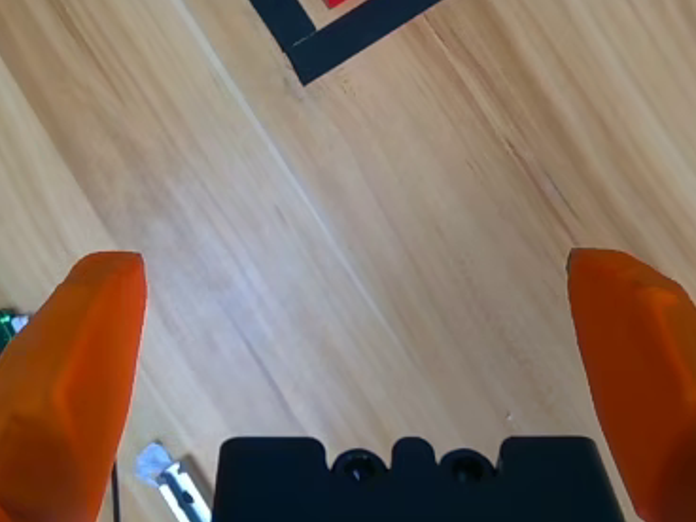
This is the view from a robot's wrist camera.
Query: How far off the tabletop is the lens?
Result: It's 356 mm up.
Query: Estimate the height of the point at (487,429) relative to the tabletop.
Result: Its height is 0 mm.
